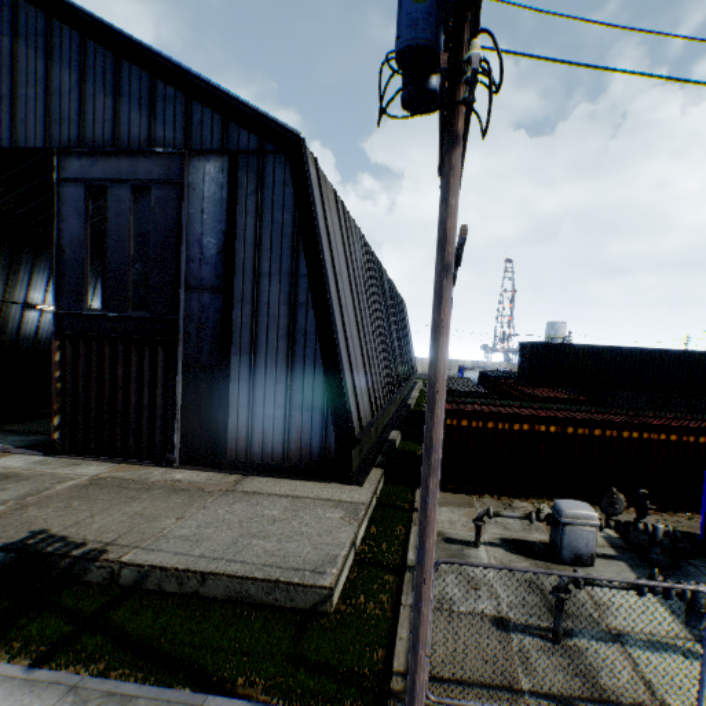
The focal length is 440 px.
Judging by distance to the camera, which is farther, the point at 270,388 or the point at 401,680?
the point at 270,388

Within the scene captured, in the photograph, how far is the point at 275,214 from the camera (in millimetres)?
14835

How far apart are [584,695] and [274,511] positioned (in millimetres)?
7892

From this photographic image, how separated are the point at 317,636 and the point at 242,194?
12936mm

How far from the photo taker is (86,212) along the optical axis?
1588 cm

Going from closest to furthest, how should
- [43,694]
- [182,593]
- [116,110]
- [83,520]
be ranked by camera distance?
[43,694], [182,593], [83,520], [116,110]

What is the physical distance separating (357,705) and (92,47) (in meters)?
20.1

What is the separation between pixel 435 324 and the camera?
192 inches

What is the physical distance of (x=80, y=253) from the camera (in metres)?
15.9

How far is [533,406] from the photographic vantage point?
666 inches

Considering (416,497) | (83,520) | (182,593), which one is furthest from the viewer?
(416,497)

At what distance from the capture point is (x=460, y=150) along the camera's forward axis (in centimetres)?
486

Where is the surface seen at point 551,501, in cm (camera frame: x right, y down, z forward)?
(684, 515, 1447)

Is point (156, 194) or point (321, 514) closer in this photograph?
point (321, 514)

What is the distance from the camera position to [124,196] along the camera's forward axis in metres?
15.6

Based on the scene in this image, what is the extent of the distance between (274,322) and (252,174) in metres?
4.88

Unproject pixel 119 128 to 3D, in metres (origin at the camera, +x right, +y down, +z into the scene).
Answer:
(-7.79, -7.47, 15.83)

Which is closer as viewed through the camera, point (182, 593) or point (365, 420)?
point (182, 593)

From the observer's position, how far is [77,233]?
52.3 ft

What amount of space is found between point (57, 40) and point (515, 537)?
71.2ft

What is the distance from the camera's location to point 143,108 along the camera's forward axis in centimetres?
1566

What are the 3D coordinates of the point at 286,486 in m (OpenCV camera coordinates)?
(-2.03, 4.20, 13.73)

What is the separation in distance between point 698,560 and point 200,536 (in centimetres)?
1241
